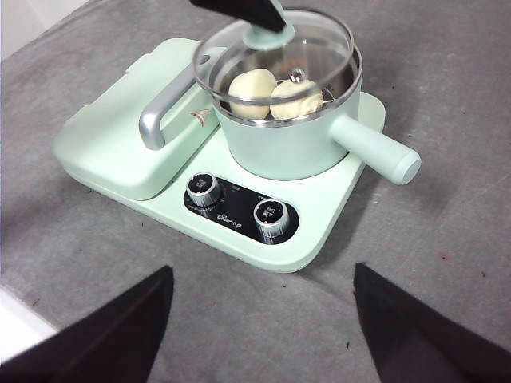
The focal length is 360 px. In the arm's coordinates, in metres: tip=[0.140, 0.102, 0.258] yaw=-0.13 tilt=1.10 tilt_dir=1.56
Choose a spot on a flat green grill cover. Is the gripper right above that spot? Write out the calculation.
Flat green grill cover: pixel (128, 128)
Spot straight below the gripper: below the image
Offset right in the image ≈ -0.189 m
Offset up in the image ≈ 0.273 m
Image right, in the arm's axes = (cos(yaw), sin(yaw)) = (cos(-0.13), sin(-0.13)) = (0.992, -0.130)
Image up, in the arm's axes = (-sin(yaw), cos(yaw)) = (0.130, 0.992)
Move = offset right × image right + offset up × image up = -0.189 × (0.992, -0.130) + 0.273 × (0.130, 0.992) = (-0.152, 0.295) m
New position = tip + move = (0.140, 0.102) + (-0.152, 0.295) = (-0.012, 0.397) m
Length of the move = √((-0.152)² + 0.295²) = 0.332 m
Lined up (within 0.02 m)? 0.332 ≥ 0.02, so no
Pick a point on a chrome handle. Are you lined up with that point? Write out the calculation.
Chrome handle: pixel (164, 112)
Spot straight below the gripper: below the image
Offset right in the image ≈ -0.130 m
Offset up in the image ≈ 0.256 m
Image right, in the arm's axes = (cos(yaw), sin(yaw)) = (cos(-0.13), sin(-0.13)) = (0.992, -0.130)
Image up, in the arm's axes = (-sin(yaw), cos(yaw)) = (0.130, 0.992)
Move = offset right × image right + offset up × image up = -0.130 × (0.992, -0.130) + 0.256 × (0.130, 0.992) = (-0.096, 0.271) m
New position = tip + move = (0.140, 0.102) + (-0.096, 0.271) = (0.044, 0.373) m
Length of the move = √((-0.096)² + 0.271²) = 0.288 m
Lined up (within 0.02 m)? 0.288 ≥ 0.02, so no
